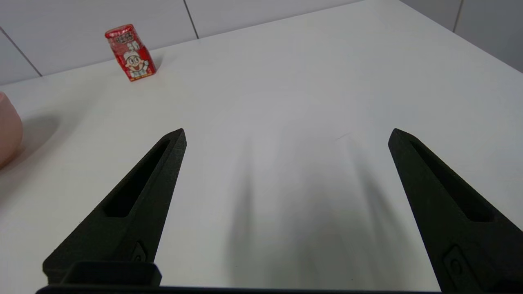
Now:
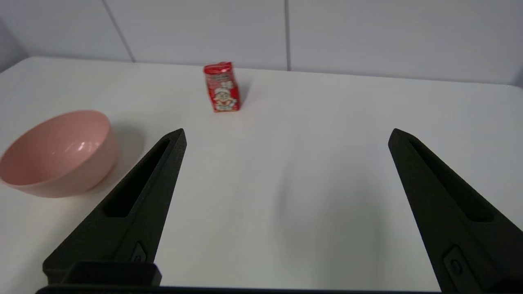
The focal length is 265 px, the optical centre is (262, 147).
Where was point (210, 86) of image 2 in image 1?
[117, 53]
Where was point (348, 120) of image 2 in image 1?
[256, 49]
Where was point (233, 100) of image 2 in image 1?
[145, 62]
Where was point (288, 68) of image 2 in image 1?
[197, 37]
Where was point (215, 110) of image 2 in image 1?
[131, 78]
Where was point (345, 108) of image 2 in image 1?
[252, 43]
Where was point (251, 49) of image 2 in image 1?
[155, 27]
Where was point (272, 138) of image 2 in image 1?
[189, 79]
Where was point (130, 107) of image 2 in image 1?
[38, 106]
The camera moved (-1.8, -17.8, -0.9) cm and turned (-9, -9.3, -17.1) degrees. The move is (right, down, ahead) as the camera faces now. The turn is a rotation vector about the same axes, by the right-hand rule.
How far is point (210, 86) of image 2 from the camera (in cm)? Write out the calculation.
Same point in image 1: (117, 53)
Lens distortion: small
Without the rotation = (117, 53) rotated by (9, 9.3, 17.1) degrees = (199, -23)
Shift in y = -23 − 86 = -109 px
Pixels from centre = -23 − 147 = -170 px
Depth = (focal length × move down − pixels from centre × move ahead) / shift = (265 × (-17.8) − (-170) × (-0.9)) / (-109) = (-4717 − 153) / (-109) = -4870 / (-109) = 44.7 cm
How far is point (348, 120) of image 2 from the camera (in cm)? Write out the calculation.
Same point in image 1: (256, 49)
Lens distortion: small
Without the rotation = (256, 49) rotated by (9, 9.3, 17.1) degrees = (339, 6)
Shift in y = 6 − 120 = -114 px
Pixels from centre = 6 − 147 = -141 px
Depth = (focal length × move down − pixels from centre × move ahead) / shift = (265 × (-17.8) − (-141) × (-0.9)) / (-114) = (-4717 − 126.9) / (-114) = -4843.9 / (-114) = 42.5 cm
